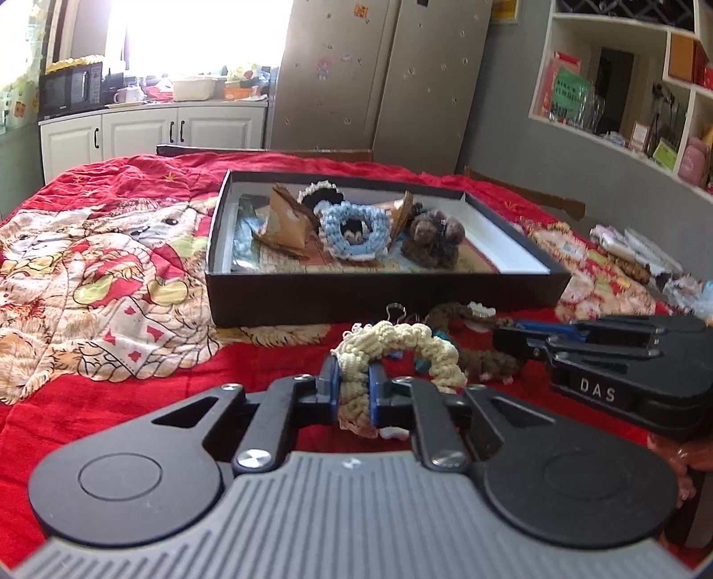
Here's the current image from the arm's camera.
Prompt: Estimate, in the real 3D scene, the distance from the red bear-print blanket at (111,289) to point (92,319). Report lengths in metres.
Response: 0.032 m

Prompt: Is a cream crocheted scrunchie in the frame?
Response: yes

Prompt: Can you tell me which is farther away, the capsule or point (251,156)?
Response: can't see any capsule

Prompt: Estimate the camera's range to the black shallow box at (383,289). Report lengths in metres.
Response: 0.216 m

